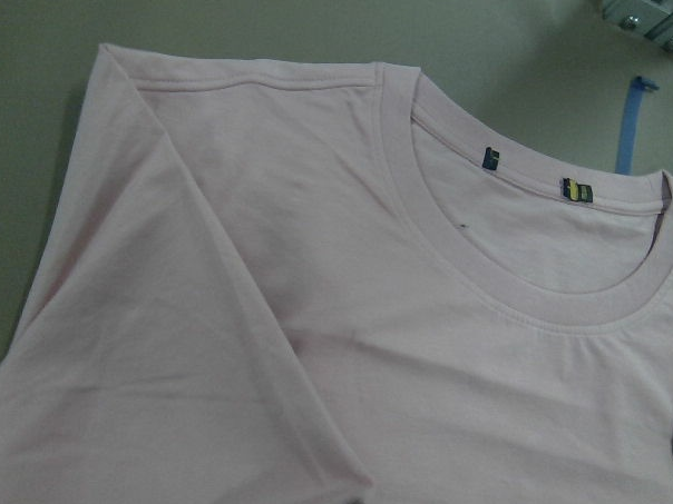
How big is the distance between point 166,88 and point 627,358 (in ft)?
0.856

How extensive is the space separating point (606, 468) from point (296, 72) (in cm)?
24.2

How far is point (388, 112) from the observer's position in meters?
0.263

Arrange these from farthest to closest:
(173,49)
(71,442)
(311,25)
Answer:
(311,25), (173,49), (71,442)

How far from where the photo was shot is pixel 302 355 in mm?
220

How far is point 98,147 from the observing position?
219mm

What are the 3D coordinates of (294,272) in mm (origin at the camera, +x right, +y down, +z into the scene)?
(-18, 9, 229)

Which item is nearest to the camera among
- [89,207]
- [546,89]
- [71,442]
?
[71,442]

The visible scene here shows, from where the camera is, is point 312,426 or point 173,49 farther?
point 173,49

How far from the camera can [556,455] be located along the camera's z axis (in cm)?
24.1

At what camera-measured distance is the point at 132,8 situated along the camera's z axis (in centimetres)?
23.9

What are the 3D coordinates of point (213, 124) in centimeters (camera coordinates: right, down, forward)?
(-5.6, -5.8, 23.6)

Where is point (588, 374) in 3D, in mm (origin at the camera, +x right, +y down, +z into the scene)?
(125, 61, 256)

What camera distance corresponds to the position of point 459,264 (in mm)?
252

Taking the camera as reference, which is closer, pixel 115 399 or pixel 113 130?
pixel 115 399

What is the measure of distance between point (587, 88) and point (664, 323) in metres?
0.139

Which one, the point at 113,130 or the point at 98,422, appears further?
the point at 113,130

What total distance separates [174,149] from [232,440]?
0.412 feet

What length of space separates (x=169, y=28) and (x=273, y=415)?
0.594ft

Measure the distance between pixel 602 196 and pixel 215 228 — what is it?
8.18 inches

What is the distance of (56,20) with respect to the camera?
0.747 ft

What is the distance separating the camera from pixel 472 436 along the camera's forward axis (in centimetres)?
23.1

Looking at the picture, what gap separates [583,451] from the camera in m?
0.245
